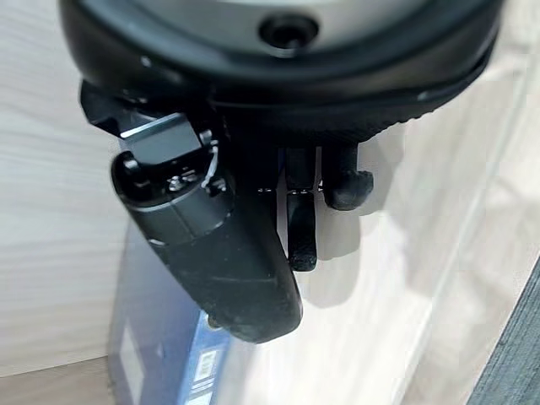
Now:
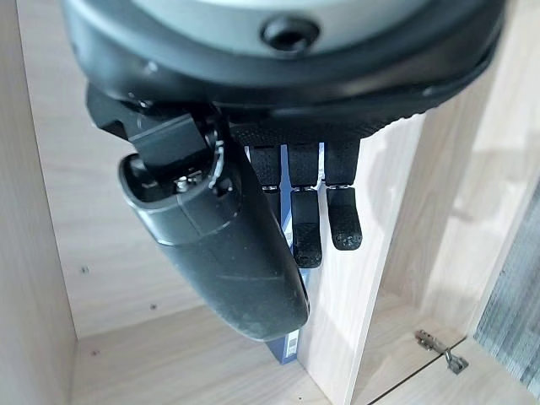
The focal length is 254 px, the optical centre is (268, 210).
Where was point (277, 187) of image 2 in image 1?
moved
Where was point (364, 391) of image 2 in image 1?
out of view
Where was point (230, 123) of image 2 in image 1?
on the gripper
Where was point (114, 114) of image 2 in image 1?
on the gripper
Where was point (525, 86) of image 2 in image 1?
out of view
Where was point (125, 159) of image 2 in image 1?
on the gripper
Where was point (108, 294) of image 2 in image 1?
out of view
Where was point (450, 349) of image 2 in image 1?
out of view
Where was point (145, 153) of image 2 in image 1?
on the gripper
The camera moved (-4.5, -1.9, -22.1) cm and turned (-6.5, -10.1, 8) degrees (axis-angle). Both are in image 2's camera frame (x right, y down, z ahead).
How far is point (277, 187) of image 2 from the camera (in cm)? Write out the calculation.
Match in image 1: it moved, so can't triangulate
Depth ≈ 15.0 cm
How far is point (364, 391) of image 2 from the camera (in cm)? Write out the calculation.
Match in image 1: out of view, so can't triangulate
Depth ≈ 41.1 cm
